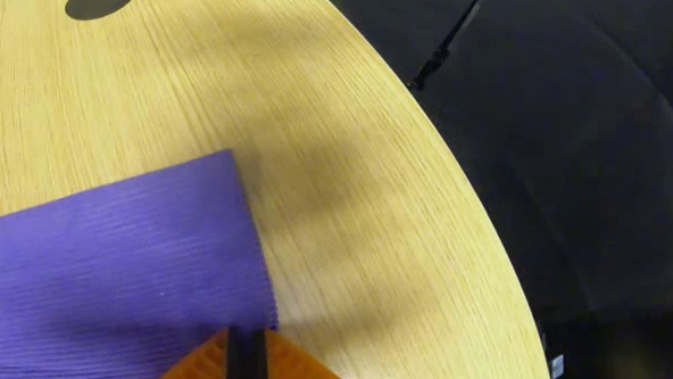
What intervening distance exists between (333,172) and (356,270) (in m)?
0.052

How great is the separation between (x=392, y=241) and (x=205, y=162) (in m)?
0.095

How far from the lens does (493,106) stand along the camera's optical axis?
0.583 m

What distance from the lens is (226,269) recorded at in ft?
0.464

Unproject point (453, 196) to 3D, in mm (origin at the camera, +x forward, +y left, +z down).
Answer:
(181, -61, 4)

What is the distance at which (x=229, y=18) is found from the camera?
19.4 centimetres

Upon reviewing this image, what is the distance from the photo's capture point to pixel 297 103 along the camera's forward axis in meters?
0.180

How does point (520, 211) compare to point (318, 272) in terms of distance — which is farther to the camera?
point (520, 211)

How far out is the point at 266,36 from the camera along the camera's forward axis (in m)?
0.194

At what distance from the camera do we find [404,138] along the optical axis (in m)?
0.187

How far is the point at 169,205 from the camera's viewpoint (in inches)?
5.73

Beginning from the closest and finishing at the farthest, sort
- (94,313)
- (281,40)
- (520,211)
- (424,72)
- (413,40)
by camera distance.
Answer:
(94,313) < (281,40) < (413,40) < (424,72) < (520,211)

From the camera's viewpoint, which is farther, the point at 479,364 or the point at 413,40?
the point at 413,40

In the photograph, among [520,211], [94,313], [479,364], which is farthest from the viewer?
[520,211]

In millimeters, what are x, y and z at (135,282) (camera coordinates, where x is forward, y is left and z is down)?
(129, 81, 45)

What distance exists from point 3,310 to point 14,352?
0.078 feet

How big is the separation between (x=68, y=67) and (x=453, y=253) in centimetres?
24.0

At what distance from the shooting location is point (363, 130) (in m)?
0.183

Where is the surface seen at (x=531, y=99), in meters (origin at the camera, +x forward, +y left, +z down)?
(0.522, -0.332, -0.161)

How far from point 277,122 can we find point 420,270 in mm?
104

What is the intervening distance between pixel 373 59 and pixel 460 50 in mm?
423

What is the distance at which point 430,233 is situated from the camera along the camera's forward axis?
0.170 meters

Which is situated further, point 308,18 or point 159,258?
point 308,18
